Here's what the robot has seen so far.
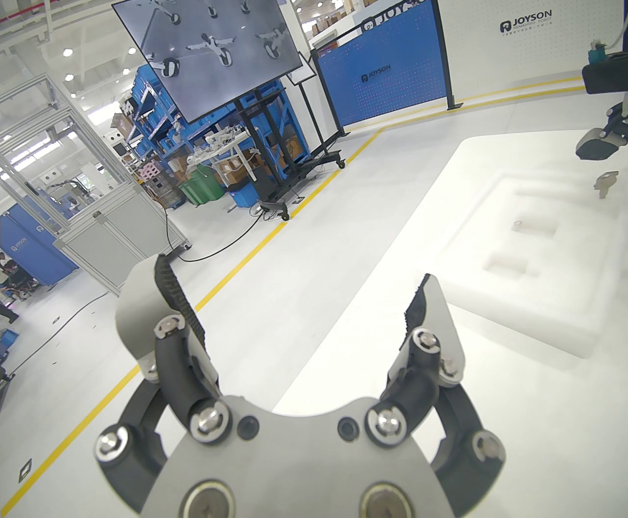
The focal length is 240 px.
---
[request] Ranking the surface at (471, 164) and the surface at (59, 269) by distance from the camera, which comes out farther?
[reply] The surface at (59, 269)
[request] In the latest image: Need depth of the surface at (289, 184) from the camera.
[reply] Approximately 2.50 m
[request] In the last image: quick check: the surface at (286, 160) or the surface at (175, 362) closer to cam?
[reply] The surface at (175, 362)
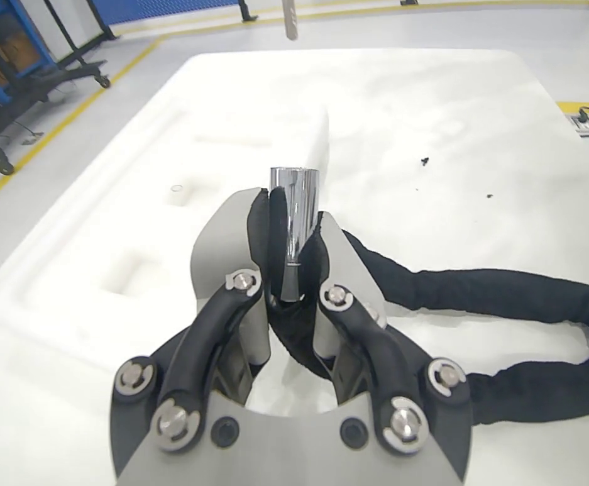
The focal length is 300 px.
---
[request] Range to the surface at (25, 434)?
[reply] Approximately 0.20 m
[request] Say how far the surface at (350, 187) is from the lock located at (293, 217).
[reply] Approximately 0.21 m
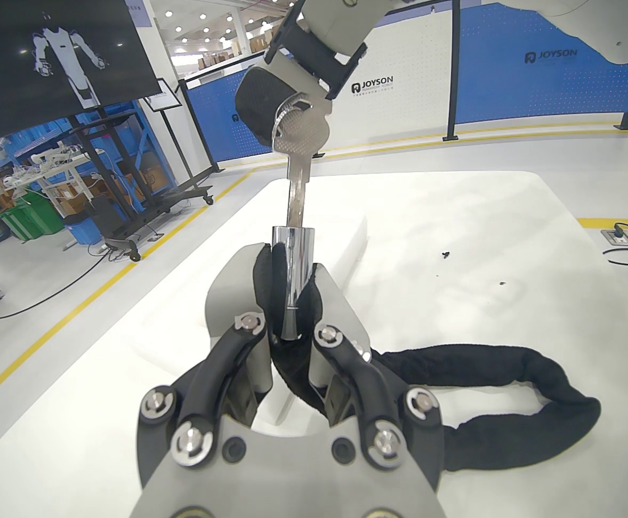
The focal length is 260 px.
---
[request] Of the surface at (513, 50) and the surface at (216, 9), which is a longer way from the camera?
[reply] The surface at (216, 9)
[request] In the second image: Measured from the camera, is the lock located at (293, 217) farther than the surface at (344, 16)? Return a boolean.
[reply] False
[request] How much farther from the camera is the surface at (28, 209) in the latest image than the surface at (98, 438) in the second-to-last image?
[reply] 2.66 m
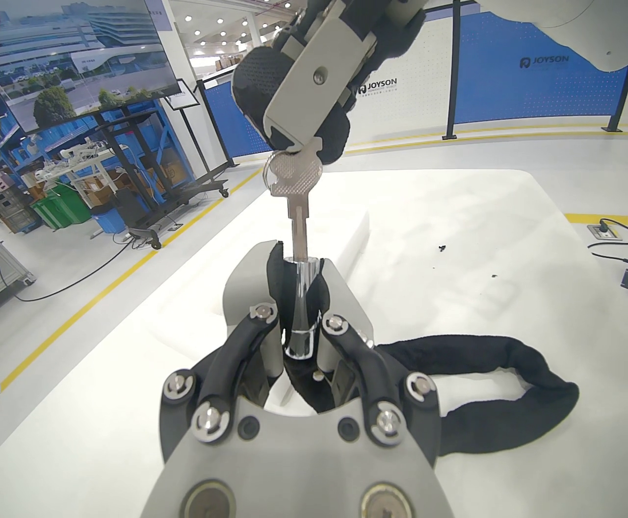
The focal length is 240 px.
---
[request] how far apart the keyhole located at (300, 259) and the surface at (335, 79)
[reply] Approximately 0.07 m
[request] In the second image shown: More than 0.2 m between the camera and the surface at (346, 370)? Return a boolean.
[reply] False
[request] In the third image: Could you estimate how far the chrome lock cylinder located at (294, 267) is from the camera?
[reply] Approximately 0.12 m
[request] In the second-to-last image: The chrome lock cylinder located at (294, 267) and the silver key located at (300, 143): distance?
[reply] Approximately 0.06 m
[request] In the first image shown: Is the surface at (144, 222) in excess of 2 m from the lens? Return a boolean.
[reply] True
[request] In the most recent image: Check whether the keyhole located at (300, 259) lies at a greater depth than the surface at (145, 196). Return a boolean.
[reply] False
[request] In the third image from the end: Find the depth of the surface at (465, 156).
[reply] Approximately 0.32 m
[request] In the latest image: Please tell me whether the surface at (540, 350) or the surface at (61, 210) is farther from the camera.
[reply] The surface at (61, 210)
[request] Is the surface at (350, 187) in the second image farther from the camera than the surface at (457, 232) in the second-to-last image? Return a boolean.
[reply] False
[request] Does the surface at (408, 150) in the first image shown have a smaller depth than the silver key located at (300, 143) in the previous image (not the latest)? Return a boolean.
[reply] False
